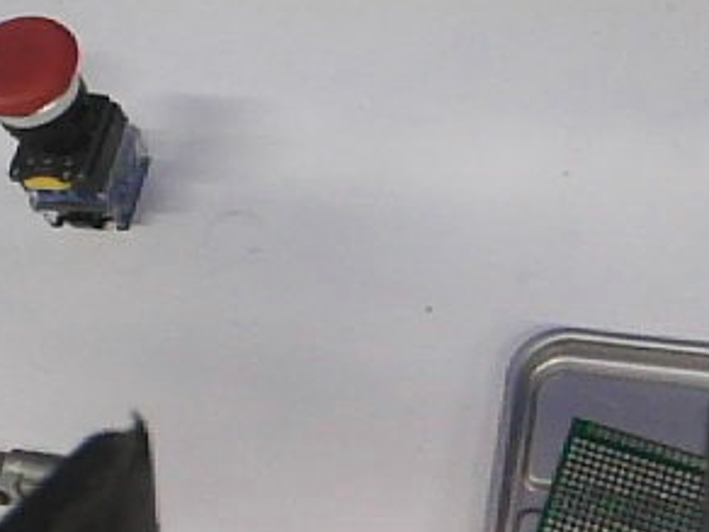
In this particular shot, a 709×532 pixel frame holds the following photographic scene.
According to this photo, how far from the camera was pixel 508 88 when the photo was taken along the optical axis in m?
0.43

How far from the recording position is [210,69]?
0.46 m

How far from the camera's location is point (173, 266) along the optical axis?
1.356ft

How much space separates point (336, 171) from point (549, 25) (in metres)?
0.10

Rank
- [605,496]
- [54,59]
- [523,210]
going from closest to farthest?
1. [605,496]
2. [54,59]
3. [523,210]

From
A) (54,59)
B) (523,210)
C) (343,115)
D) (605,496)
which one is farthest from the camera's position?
(343,115)

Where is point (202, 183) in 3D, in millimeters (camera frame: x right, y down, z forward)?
(-54, -30, 429)

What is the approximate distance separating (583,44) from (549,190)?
65 millimetres

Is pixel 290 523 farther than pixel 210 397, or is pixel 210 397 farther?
pixel 210 397

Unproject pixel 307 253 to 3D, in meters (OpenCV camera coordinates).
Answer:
(-0.016, -0.004, 0.407)

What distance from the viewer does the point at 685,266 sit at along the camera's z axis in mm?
377

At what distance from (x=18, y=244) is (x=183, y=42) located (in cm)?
10.1

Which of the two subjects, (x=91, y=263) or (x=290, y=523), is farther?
(x=91, y=263)

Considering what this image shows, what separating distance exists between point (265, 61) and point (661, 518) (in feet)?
0.73

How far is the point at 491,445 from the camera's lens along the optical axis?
360 mm

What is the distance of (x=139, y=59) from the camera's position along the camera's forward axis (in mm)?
466

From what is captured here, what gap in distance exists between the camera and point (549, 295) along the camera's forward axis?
0.38m

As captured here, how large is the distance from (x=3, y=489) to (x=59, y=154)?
107mm

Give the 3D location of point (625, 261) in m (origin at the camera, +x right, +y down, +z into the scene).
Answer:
(0.087, -0.002, 0.382)

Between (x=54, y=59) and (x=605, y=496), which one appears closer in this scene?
(x=605, y=496)

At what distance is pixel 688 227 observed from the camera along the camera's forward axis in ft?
1.26

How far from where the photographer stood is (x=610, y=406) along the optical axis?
0.36 m

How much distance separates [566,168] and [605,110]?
0.091 ft
